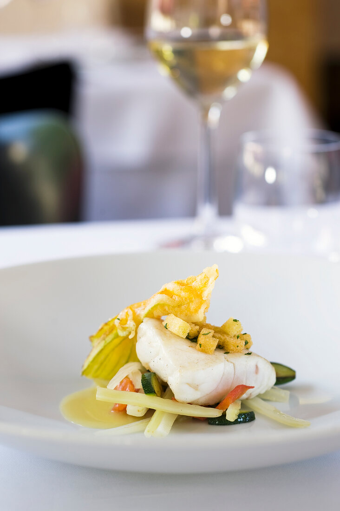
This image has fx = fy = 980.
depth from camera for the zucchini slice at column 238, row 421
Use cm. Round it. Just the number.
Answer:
45
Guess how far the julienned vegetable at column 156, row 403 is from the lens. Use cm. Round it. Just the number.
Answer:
45
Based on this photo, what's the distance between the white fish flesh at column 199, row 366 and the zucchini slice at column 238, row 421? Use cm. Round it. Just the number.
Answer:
3
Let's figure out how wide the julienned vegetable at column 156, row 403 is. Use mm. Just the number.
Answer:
6
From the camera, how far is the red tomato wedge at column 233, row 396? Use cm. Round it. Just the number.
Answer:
46
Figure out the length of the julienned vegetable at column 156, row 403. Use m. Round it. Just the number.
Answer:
0.06
